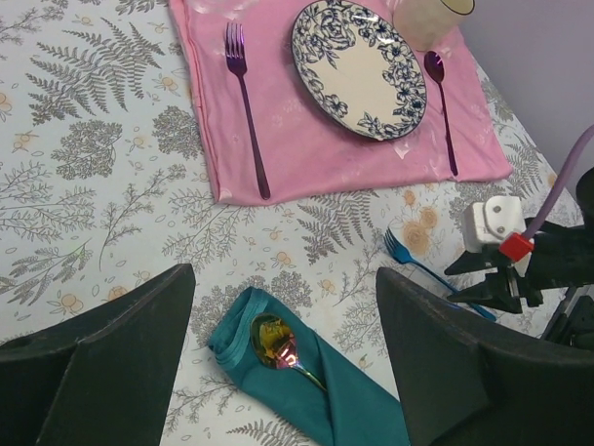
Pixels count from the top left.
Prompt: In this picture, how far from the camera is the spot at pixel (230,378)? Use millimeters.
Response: In camera coordinates, the spot at pixel (230,378) has a depth of 332mm.

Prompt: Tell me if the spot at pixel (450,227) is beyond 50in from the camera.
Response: no

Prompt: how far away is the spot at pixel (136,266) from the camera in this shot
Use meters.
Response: From where the picture was taken, the spot at pixel (136,266) is about 0.344m away.

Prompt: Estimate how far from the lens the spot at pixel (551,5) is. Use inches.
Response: From the lens, the spot at pixel (551,5) is about 24.0in away.

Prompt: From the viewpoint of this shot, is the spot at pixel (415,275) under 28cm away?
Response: no

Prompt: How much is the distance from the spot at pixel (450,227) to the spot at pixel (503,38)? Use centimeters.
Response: The 3D distance between the spot at pixel (450,227) and the spot at pixel (503,38) comes to 38.6cm.

